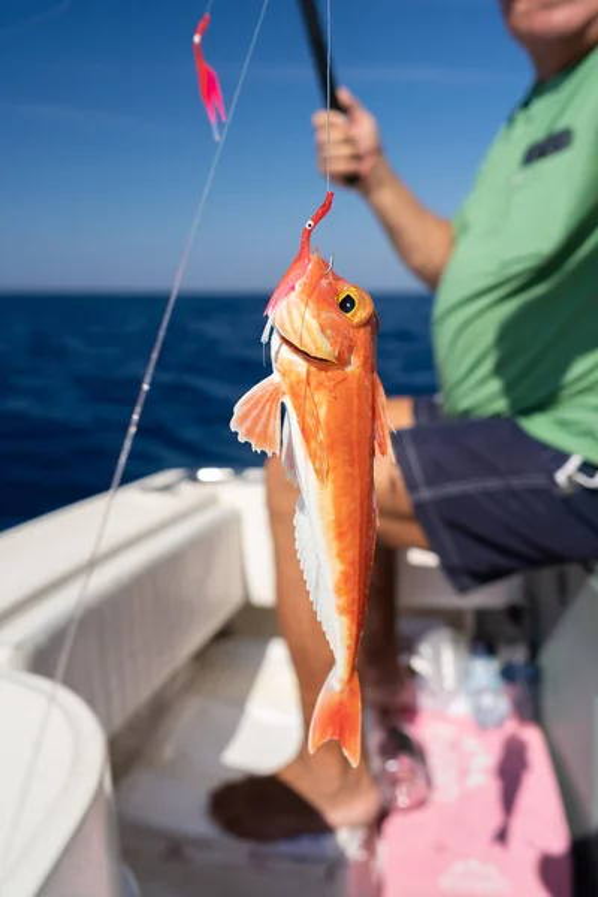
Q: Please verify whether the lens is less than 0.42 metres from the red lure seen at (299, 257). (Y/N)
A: N
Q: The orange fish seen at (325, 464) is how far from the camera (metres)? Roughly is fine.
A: 0.63 metres
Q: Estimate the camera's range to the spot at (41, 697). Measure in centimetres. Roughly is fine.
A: 79 centimetres
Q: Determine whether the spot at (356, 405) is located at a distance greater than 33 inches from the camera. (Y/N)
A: N
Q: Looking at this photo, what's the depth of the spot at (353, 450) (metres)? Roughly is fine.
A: 0.63 metres
